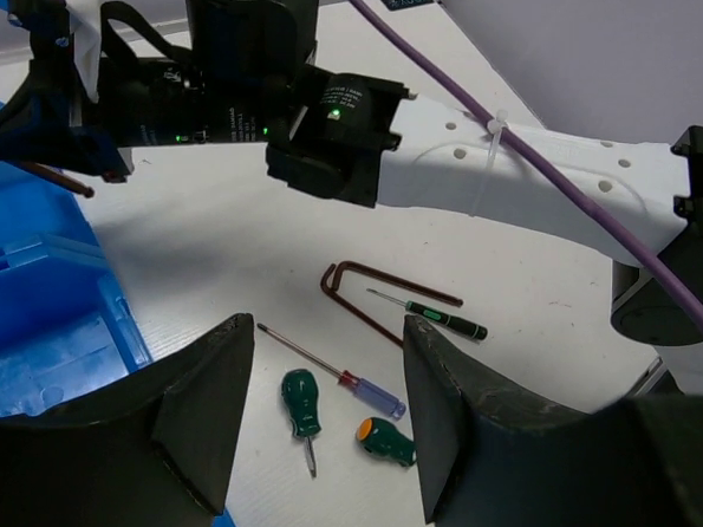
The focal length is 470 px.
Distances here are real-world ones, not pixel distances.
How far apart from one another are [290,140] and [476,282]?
36.2 centimetres

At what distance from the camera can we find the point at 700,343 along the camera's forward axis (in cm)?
34.7

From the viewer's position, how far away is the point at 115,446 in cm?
6.0

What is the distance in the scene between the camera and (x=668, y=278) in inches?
9.93

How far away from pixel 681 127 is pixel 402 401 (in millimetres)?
580

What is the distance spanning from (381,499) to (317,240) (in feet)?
0.913

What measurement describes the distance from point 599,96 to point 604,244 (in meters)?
0.568

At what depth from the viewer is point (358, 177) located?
30.8 centimetres

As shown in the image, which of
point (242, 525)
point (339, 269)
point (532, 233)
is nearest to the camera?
point (242, 525)

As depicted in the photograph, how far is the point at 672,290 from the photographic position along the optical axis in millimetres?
251

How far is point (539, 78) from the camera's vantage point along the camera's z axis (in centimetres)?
81.1

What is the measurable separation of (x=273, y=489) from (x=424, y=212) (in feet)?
1.228

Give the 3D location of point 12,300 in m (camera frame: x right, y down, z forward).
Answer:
(-0.259, 0.028, 0.345)

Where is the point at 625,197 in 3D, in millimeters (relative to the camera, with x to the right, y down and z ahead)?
(158, -38, 269)

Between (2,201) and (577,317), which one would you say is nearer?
(2,201)

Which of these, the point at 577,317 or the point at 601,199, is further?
the point at 577,317

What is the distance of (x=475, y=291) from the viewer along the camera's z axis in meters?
0.579

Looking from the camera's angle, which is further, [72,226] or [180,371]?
[72,226]

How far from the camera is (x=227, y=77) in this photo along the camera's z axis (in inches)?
11.05

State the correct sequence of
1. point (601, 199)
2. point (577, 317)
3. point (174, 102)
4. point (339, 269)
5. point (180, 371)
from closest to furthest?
point (180, 371) < point (601, 199) < point (174, 102) < point (339, 269) < point (577, 317)

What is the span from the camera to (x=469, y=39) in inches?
34.56

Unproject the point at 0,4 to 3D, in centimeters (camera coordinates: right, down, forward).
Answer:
(-16.3, -12.0, 21.3)

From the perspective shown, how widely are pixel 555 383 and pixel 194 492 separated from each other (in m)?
0.554
